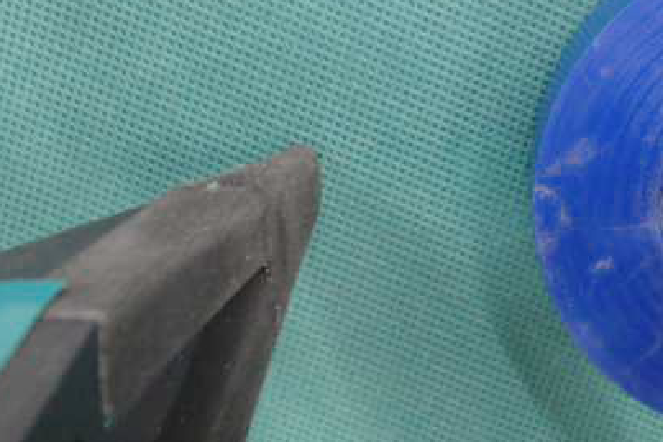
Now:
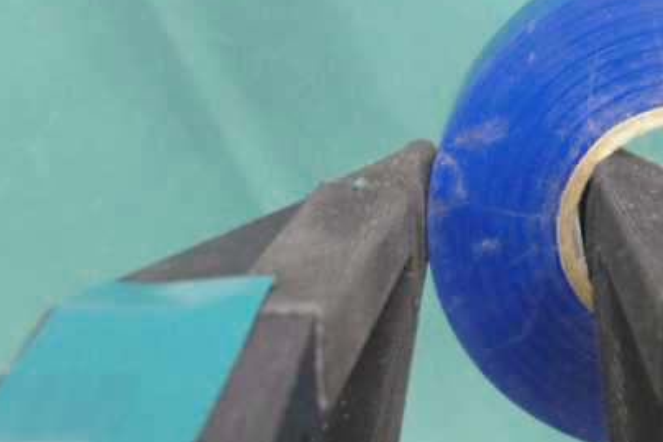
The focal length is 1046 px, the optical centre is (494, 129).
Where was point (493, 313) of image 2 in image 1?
moved
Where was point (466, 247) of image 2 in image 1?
moved
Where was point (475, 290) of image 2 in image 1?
moved
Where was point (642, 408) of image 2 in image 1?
on the gripper
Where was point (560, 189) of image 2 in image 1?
moved
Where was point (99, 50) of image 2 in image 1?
out of view
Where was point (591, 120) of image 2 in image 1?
moved
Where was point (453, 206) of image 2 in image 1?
moved
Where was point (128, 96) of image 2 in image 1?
out of view
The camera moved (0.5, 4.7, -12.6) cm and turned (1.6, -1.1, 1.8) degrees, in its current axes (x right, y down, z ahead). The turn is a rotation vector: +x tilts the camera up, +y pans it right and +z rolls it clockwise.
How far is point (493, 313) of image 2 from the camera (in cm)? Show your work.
Same point in image 1: it moved, so can't triangulate
Depth ≈ 14.4 cm
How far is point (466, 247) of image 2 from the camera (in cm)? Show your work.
Same point in image 1: it moved, so can't triangulate
Depth ≈ 14.2 cm
